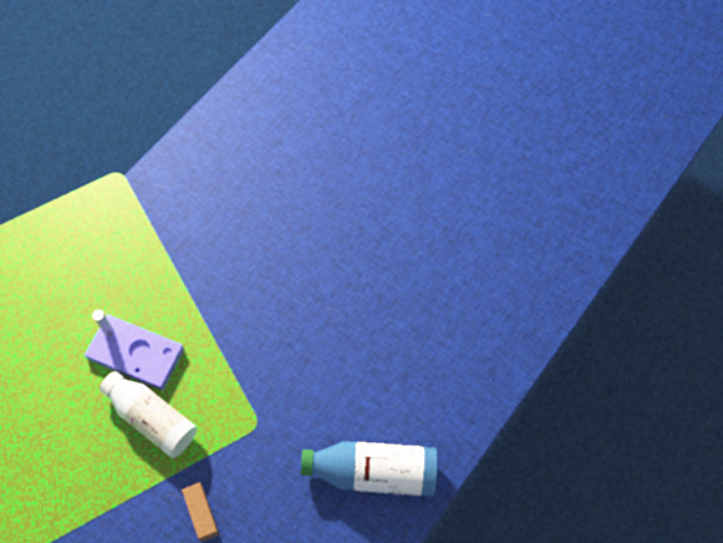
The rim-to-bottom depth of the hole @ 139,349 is 0.2 inches.
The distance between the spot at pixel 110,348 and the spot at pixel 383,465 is 14.6 inches.
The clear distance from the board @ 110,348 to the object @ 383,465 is 7.6 inches.
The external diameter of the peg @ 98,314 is 0.5 inches.
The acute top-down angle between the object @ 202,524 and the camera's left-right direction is 67°.
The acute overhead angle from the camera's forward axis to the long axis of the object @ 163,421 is 57°.
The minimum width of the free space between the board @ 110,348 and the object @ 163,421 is 0.3 inches.
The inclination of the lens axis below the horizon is 65°.
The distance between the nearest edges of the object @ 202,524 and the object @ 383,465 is 4.4 inches.
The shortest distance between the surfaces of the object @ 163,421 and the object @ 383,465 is 5.1 inches.
